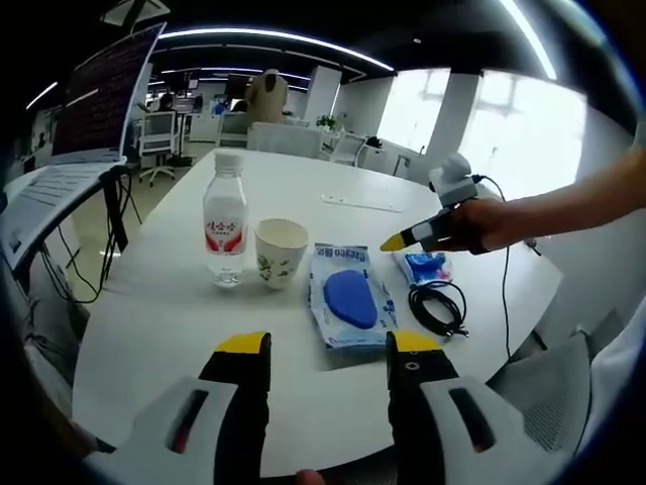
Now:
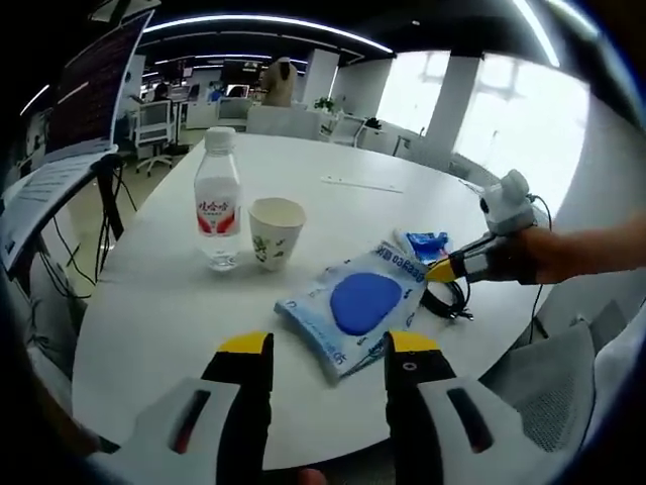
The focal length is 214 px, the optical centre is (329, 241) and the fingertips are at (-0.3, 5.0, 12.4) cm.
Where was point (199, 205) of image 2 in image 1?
[207, 224]
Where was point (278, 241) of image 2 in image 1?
[282, 262]
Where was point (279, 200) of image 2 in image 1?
[283, 222]
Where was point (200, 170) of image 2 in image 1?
[209, 190]
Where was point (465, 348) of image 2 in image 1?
[462, 361]
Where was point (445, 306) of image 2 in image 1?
[442, 324]
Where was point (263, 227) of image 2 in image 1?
[269, 248]
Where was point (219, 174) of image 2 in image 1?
[227, 195]
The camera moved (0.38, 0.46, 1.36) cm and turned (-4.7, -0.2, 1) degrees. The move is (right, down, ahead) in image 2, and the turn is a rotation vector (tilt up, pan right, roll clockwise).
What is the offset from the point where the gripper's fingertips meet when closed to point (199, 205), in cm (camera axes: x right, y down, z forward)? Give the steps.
Same point in image 1: (207, 224)
Lens distortion: too large to triangulate
Depth by eye ≈ 19.5 cm
Right of the camera ≈ -13.8 cm
Down from the camera ≈ -3.8 cm
Offset = (right, down, depth) − fingertips = (-13.8, -3.8, 19.5) − (-0.3, 5.0, 12.4) = (-13.5, -8.8, 7.1) cm
Is that point where the fingertips would close? no
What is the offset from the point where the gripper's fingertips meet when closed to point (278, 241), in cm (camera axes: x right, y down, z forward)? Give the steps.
Same point in image 1: (282, 262)
Lens distortion: small
With the camera's turn undone = (282, 262) rotated by (4.7, 0.2, -1) degrees = (283, 245)
Parallax in x = 283 − 278 = 5 px, too small to triangulate
Depth by eye ≈ 24.7 cm
Right of the camera ≈ -6.0 cm
Down from the camera ≈ 0.1 cm
Offset = (right, down, depth) − fingertips = (-6.0, 0.1, 24.7) − (-0.3, 5.0, 12.4) = (-5.7, -4.9, 12.3) cm
Is that point where the fingertips would close? no
